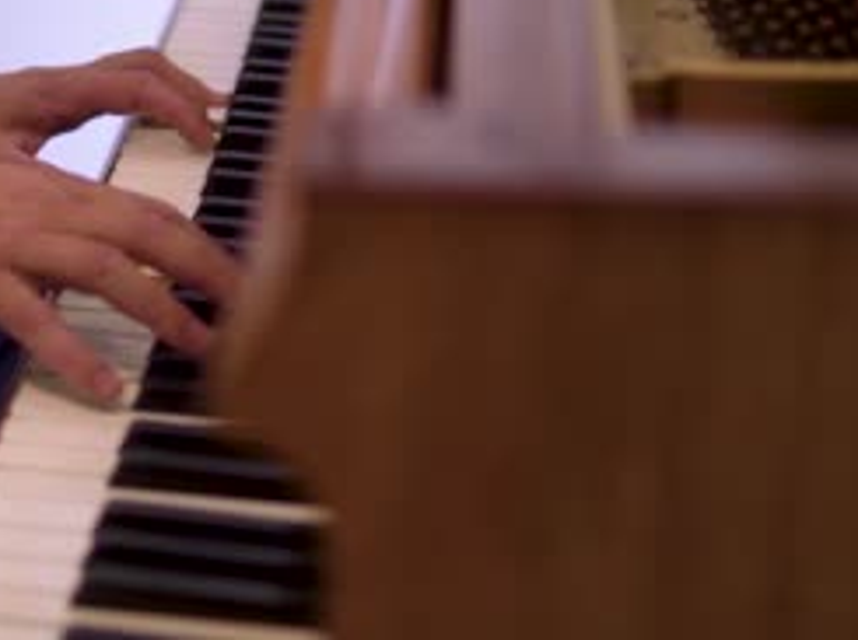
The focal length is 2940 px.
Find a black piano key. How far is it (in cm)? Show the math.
Pixel: (201, 564)
Edge pixels: (89, 557), (316, 575)
Span in pixels = √((316 - 89)² + (575 - 557)²) = 228 px
Real span ≈ 9.3 cm
Distance = focal length × real span / span in pixels = 2940 × 9.3 / 228 = 119.9 cm
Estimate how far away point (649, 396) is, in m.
1.000
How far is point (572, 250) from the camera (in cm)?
97.8
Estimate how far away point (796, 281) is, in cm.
97.8
